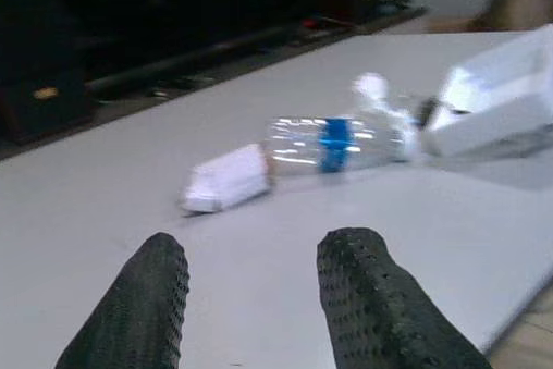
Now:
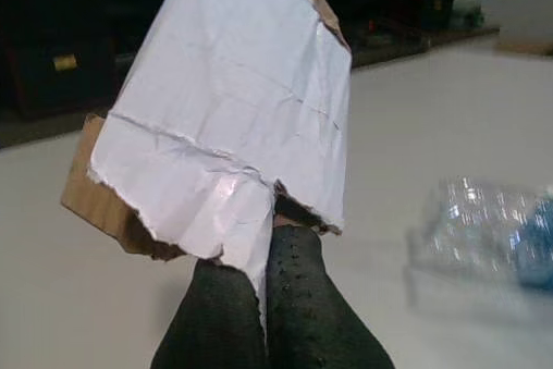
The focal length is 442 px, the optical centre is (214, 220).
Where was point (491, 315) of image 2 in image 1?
[305, 187]
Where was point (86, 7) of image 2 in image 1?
[56, 45]
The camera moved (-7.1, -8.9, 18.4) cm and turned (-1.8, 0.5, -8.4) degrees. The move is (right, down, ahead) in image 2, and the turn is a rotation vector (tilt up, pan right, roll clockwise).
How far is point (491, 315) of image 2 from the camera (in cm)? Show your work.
Match in image 1: (305, 187)
Lens distortion: small
Without the rotation = (305, 187) rotated by (1.8, -0.5, 8.4) degrees = (306, 187)
Parallax in x = 306 - 491 = -185 px
Pixels from centre = 306 - 214 = 92 px
Depth = (focal length * move right - pixels from centre * move ahead) / parallax = (442 * (-7.1) - 92 * 18.4) / (-185) = (-3138.2 - 1692.8) / (-185) = -4831 / (-185) = 26.1 cm
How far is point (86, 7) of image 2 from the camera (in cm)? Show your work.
Match in image 1: (56, 45)
Lens distortion: small
Without the rotation = (56, 45) rotated by (1.8, -0.5, 8.4) degrees = (78, 6)
Parallax in x = 78 - 86 = -8 px, too small to triangulate
Estimated depth ≈ 91.7 cm
